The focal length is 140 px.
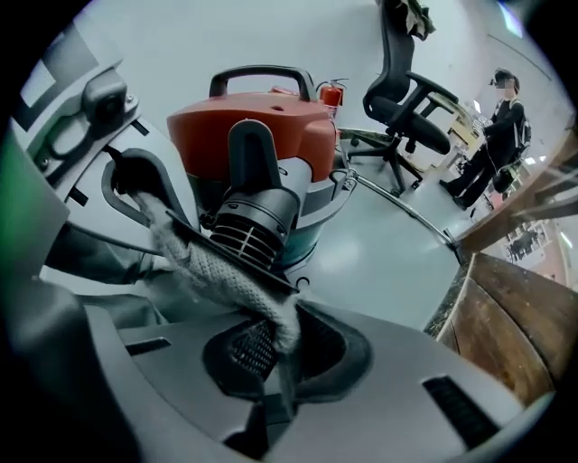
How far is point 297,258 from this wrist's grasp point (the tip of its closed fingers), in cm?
24.9

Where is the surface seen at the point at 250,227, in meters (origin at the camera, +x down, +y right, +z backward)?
(-0.003, -0.027, -0.087)

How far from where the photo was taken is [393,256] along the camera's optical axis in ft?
1.747

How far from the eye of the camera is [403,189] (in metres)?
0.667

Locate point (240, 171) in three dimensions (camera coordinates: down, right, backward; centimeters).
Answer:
(-4.2, -3.5, -8.5)

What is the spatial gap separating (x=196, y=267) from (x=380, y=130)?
5.771 ft

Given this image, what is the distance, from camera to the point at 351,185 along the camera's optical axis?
216 mm

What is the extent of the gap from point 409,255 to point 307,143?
2.417ft

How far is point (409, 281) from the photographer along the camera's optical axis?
1.579 feet

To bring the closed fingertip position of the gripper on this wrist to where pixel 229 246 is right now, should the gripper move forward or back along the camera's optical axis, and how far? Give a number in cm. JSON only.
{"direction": "back", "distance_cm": 2.6}

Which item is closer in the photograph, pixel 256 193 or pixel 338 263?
pixel 256 193

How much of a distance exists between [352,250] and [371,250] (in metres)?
0.097

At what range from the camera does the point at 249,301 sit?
3.08 inches

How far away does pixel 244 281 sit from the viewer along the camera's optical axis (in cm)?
7.3

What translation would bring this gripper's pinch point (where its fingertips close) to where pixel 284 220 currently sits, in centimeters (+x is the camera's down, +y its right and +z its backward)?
(-6.2, 0.1, 0.5)

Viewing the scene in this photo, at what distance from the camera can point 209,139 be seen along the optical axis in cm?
9.2

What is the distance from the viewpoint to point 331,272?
0.464m

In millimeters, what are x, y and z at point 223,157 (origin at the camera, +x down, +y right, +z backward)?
(-65, -60, -103)

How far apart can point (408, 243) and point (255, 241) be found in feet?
2.624

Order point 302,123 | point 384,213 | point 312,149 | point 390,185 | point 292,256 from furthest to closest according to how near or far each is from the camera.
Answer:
point 390,185, point 384,213, point 292,256, point 312,149, point 302,123

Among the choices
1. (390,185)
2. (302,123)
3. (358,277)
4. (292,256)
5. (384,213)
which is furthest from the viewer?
(390,185)

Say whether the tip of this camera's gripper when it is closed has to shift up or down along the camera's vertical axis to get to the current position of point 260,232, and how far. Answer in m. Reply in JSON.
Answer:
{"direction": "up", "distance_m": 0.053}

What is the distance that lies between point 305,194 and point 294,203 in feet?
0.109

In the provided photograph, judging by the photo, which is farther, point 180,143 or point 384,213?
point 384,213

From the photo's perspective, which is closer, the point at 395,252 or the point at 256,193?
the point at 256,193

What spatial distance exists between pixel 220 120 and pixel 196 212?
7.6cm

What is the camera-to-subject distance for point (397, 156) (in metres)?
0.757
